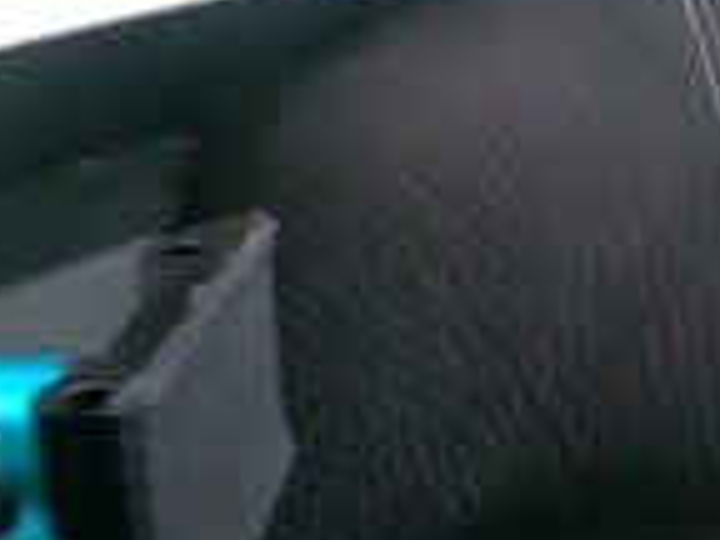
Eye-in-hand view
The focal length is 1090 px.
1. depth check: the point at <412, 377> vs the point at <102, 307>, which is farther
the point at <102, 307>
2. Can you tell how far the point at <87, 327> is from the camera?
7.2 inches
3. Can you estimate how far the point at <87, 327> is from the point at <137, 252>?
0.7 inches
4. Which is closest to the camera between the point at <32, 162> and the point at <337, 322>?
the point at <337, 322>
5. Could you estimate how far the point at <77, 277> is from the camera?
7.4 inches
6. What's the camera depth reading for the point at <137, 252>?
7.6 inches
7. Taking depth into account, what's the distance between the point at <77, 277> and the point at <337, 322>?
2.1 inches
